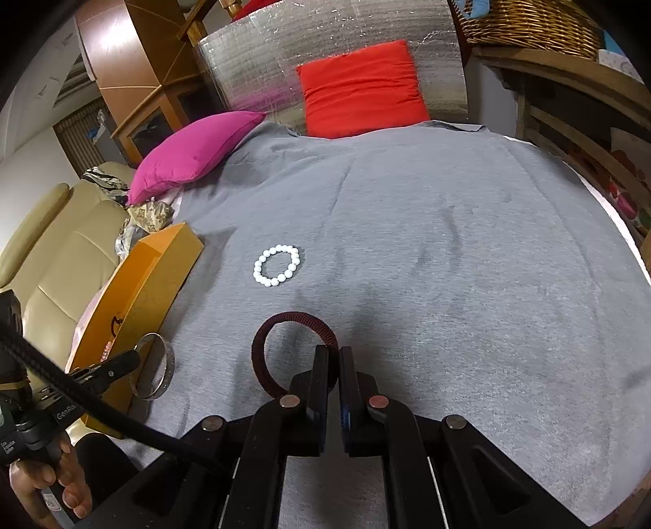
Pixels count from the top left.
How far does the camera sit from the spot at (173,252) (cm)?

Its depth is about 34.2 centimeters.

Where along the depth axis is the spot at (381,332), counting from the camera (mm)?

The spot at (381,332) sits about 210 millimeters away.

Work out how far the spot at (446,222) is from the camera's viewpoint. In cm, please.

27.0 centimeters.

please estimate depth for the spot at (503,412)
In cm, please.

That's 13.5 centimeters.

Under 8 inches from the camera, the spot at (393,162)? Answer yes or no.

no

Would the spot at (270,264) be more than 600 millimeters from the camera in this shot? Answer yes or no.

no

